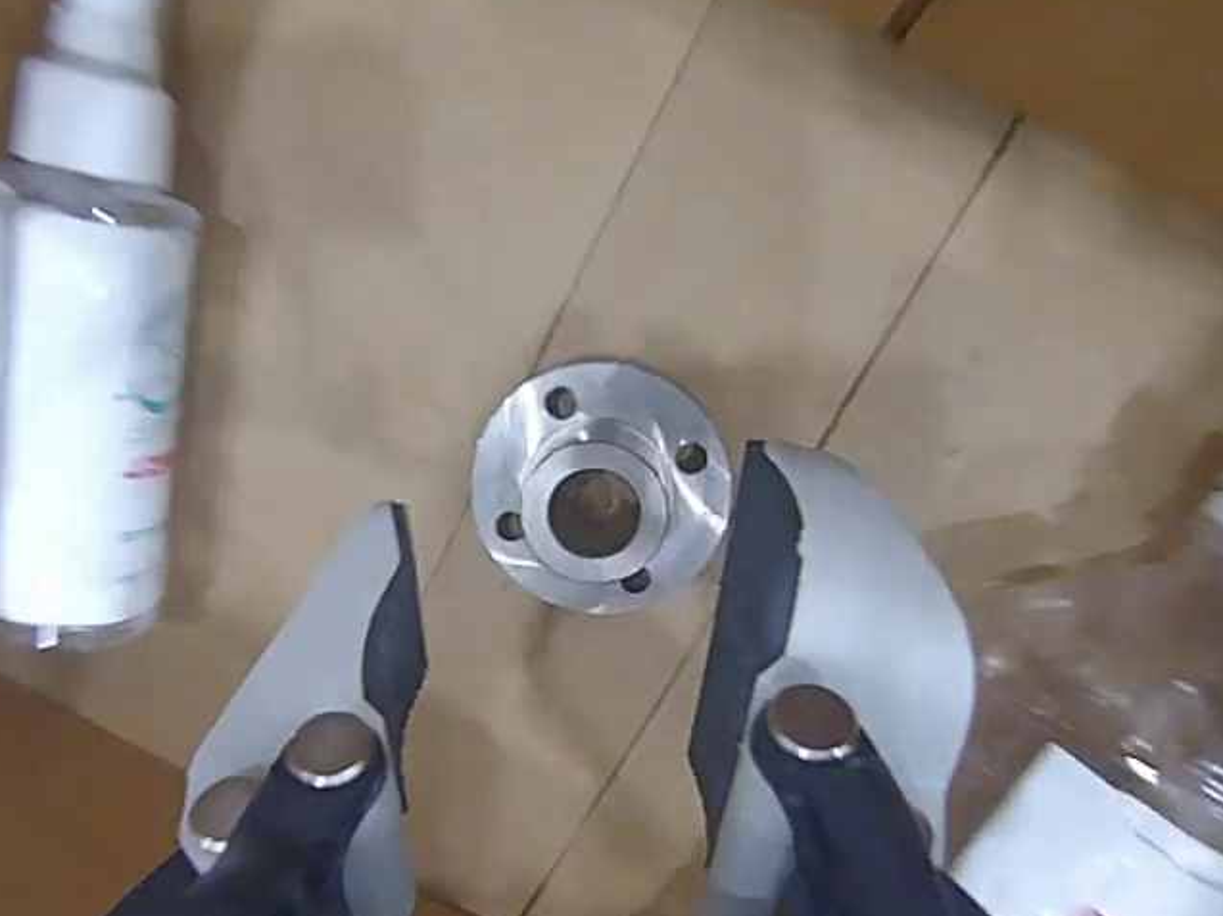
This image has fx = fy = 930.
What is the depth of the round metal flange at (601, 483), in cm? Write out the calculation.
Physical size ≈ 5.4 cm
Endpoints: (544, 600), (656, 375)
Size in the image = √((656 − 544)² + (600 − 375)²) = 251 px
Distance = focal length × physical size ÷ size in the image = 930 × 5.4 ÷ 251 = 20.0 cm
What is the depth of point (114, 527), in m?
0.184
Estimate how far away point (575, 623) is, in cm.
21.2
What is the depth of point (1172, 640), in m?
0.153
